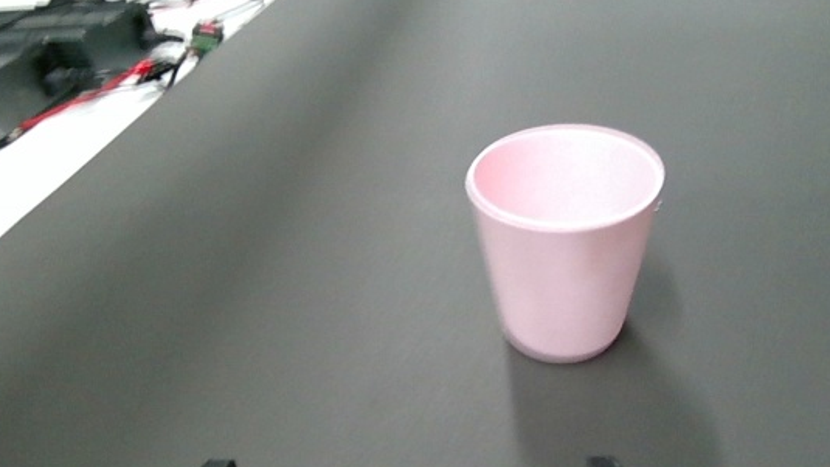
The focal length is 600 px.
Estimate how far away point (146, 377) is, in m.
0.288
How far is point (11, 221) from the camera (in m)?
0.423
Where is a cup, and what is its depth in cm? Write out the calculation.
Location: (563, 196)
Edges: (518, 349), (580, 124)
Size in the image = sqrt((580 - 518)^2 + (349 - 124)^2) = 233 px
True size: about 10.2 cm
Distance from the camera = focal length * true size / size in the image = 600 * 10.2 / 233 = 26.3 cm
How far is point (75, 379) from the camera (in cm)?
29.2
